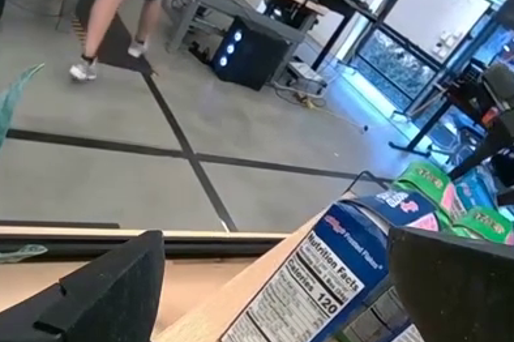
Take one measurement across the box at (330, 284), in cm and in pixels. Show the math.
Real span: about 4.0 cm
Endpoints: (294, 250), (356, 309)
Apparent span = sqrt((356 - 294)^2 + (309 - 250)^2) = 86 px
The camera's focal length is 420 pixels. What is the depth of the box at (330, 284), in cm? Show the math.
Depth = focal length * real span / apparent span = 420 * 4.0 / 86 = 19.5 cm
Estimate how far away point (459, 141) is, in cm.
326.1
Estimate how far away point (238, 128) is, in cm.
230.8
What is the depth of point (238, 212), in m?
1.73
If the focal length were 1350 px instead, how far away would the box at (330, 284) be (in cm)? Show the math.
Depth = focal length * real span / apparent span = 1350 * 4.0 / 86 = 62.8 cm
